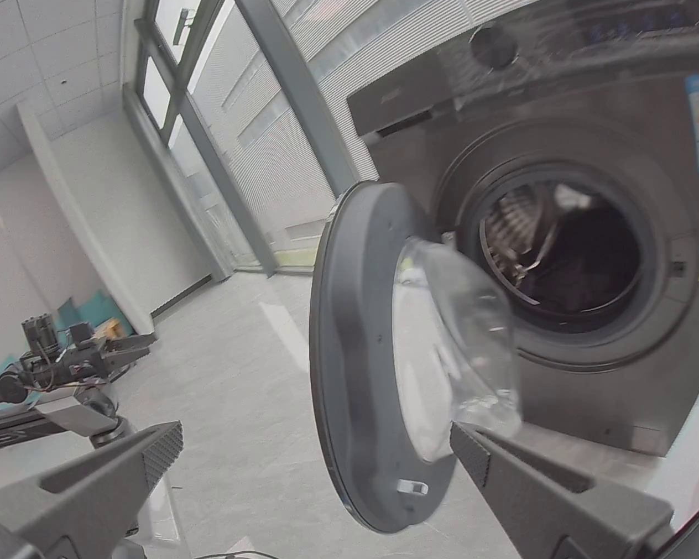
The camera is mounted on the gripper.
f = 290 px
Question: Give the depth of the surface at 125,160 relative to the camera.
Answer: 267.6 cm.

Question: Which is nearer to the camera, would you say: the surface at 424,42 or the surface at 81,226?
Answer: The surface at 424,42.

Question: In this picture, how far from the camera is the surface at 274,111?
Answer: 156.1 cm.

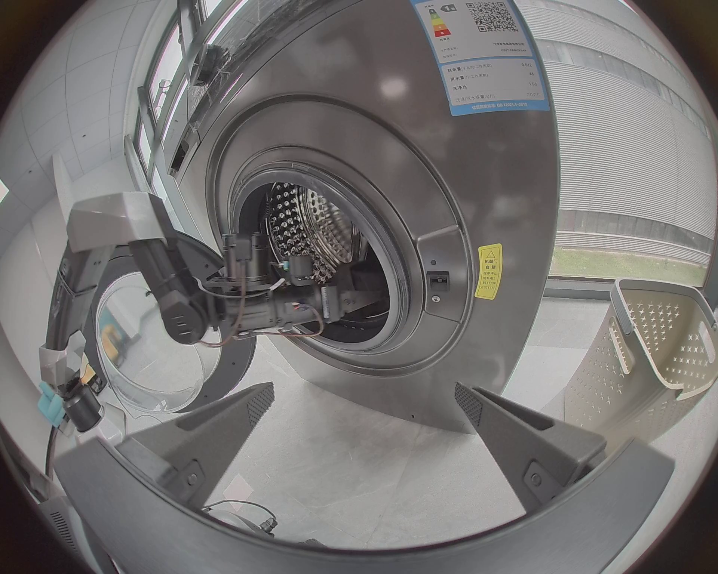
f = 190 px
Question: Give the depth of the surface at 513,222 relative to the camera.
Answer: 11.3 cm.

Question: Which is nearer to the camera, would you say: the surface at 354,394 or the surface at 323,127?
Answer: The surface at 323,127.

Question: In this picture, how far from the camera is the surface at 301,345?
Answer: 45.1 cm.

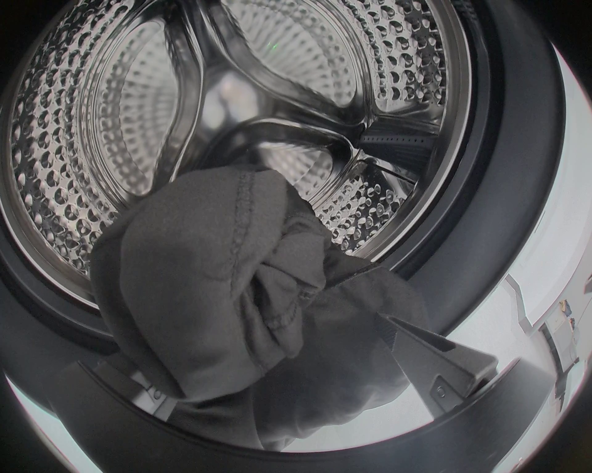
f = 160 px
Question: Give the depth of the surface at 299,165 relative to the camera.
Answer: 28.5 cm.

Question: Which is nearer to the camera, would you say: the surface at 423,121 or the surface at 358,158?
Answer: The surface at 423,121.

Question: In this picture, how far from the camera is the surface at 205,112?
Answer: 15.7 cm.

